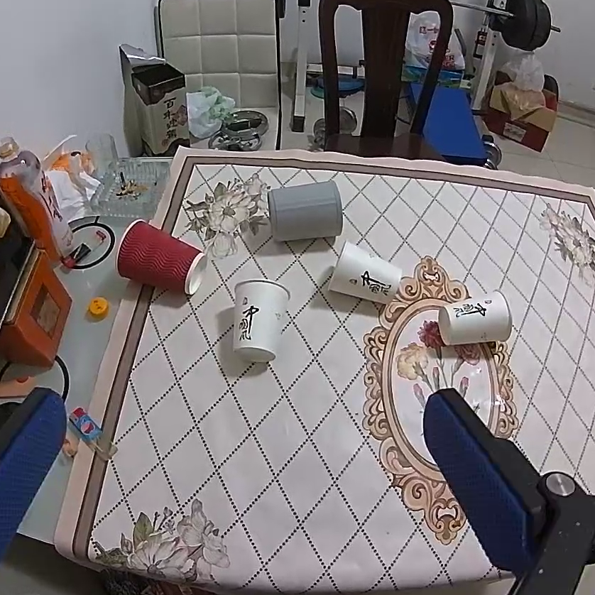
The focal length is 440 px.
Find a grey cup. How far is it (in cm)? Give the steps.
Position in the image: (304, 210)
Edge pixels: (269, 218), (342, 210)
Size in pixels = sqrt((342 - 269)^2 + (218 - 210)^2) = 73 px
Real size: about 10.8 cm
Distance from the camera = focal length * real size / size in pixels = 440 * 10.8 / 73 = 65.1 cm
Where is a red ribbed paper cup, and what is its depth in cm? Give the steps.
Position in the image: (160, 256)
Edge pixels: (149, 285), (172, 237)
Size in pixels = sqrt((172 - 149)^2 + (285 - 237)^2) = 53 px
Real size: about 7.5 cm
Distance from the camera = focal length * real size / size in pixels = 440 * 7.5 / 53 = 62.3 cm
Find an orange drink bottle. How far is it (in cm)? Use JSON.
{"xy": [29, 198], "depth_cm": 57.0}
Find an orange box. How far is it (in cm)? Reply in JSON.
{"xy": [29, 312], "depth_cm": 50.9}
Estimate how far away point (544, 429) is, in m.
0.450
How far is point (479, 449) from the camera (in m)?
0.086
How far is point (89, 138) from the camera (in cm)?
77.0
